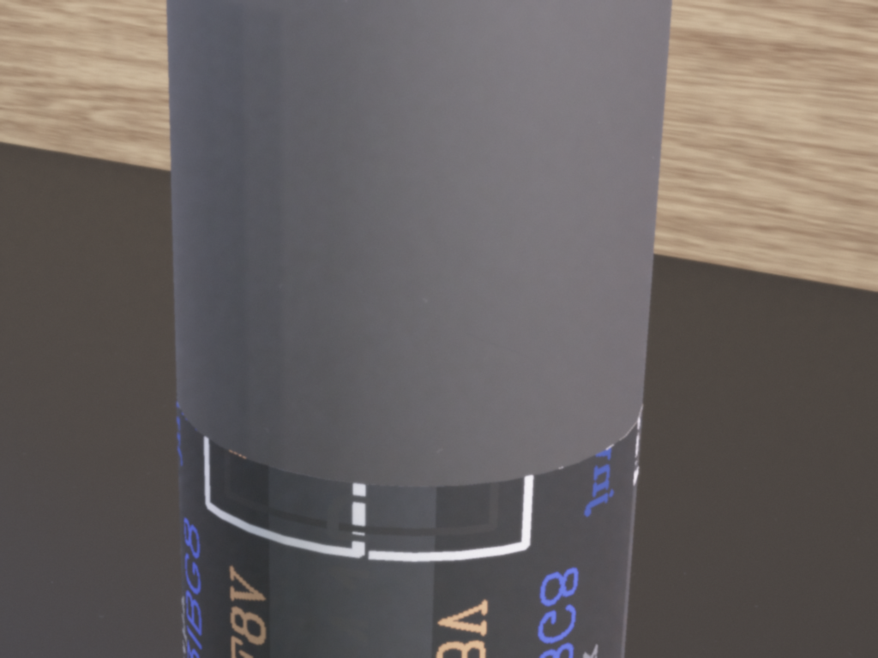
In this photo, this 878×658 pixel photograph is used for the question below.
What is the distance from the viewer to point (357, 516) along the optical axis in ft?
0.93

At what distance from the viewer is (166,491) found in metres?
2.16

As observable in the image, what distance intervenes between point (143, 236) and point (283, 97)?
9.814 feet

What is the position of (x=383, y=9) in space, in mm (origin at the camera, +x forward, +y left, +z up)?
(254, 8, 48)

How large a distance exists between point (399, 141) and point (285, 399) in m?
0.05

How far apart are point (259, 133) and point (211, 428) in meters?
0.06

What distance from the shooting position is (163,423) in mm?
2368

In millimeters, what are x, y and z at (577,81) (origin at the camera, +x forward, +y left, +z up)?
(265, -22, 39)

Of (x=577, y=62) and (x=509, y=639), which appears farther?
(x=509, y=639)

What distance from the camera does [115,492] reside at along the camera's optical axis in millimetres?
2156

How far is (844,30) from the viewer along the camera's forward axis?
2906 mm

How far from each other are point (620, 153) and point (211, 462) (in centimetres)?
8.9

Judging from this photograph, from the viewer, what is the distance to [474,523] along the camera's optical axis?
0.28 metres

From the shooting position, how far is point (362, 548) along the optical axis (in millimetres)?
285

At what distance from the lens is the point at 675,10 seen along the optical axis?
119.54 inches

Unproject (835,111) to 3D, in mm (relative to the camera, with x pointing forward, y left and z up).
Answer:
(2955, -694, 380)

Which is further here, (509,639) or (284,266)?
(509,639)

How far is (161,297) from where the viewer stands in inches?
113.17

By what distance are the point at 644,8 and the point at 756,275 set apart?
9.393ft

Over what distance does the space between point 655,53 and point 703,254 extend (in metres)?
2.91

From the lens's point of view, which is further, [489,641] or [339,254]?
[489,641]
